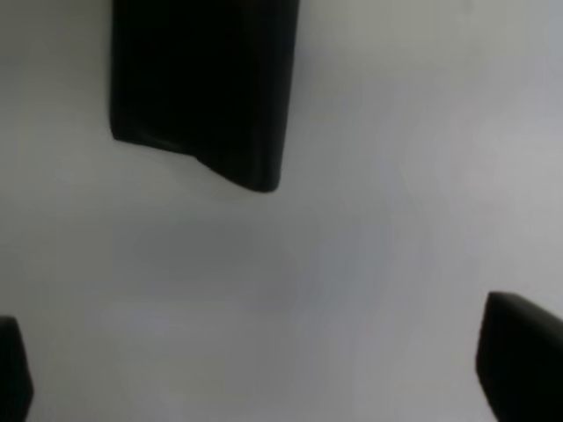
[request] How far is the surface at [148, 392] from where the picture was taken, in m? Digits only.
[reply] 0.292
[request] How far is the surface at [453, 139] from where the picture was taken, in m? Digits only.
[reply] 0.233
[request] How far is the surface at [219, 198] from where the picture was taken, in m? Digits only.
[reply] 0.246
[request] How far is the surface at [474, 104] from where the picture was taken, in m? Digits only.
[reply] 0.228
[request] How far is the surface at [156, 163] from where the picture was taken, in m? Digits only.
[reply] 0.241
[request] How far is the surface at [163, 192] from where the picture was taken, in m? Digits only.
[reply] 0.247
